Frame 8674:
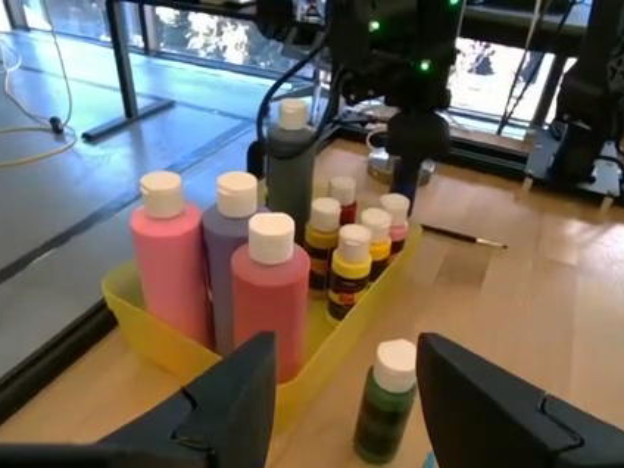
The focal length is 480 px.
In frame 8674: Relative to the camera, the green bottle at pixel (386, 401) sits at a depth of 299 millimetres.
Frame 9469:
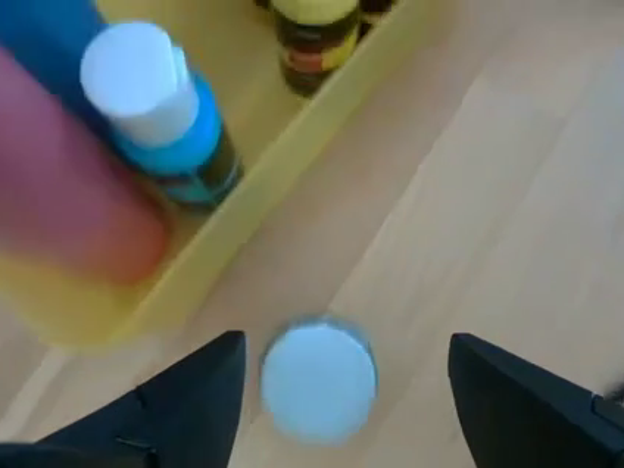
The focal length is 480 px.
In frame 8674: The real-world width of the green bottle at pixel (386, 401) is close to 32 millimetres.
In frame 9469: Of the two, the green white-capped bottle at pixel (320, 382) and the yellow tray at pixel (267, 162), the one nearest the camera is the green white-capped bottle.
